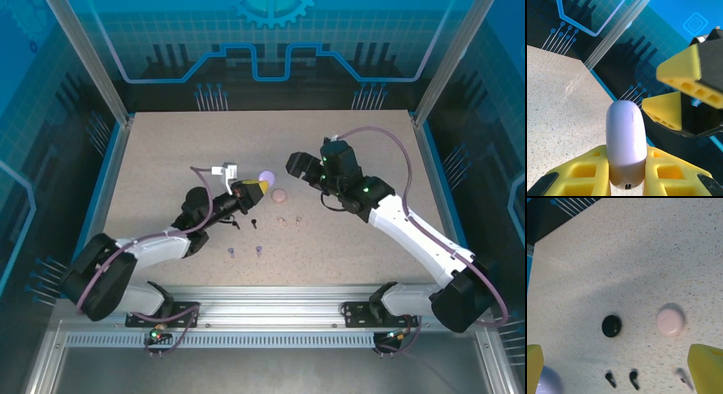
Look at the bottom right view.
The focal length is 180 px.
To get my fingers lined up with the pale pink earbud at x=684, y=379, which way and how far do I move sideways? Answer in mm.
right by 113

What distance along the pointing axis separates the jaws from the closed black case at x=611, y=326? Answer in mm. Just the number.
235

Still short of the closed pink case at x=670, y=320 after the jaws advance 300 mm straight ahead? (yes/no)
No

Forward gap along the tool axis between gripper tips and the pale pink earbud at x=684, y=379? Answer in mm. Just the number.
118

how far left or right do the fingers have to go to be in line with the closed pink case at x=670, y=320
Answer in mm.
right by 98

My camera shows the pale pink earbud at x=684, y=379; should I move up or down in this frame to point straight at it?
down

